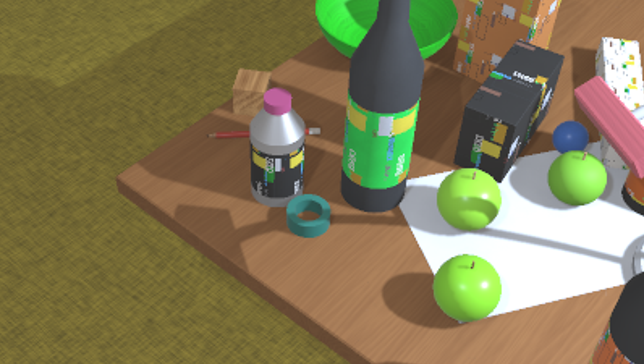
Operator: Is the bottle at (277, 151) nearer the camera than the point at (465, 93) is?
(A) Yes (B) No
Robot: (A)
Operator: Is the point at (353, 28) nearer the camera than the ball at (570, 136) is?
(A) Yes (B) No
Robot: (B)
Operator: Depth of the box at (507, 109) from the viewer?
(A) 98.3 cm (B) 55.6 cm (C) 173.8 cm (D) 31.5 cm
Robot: (A)
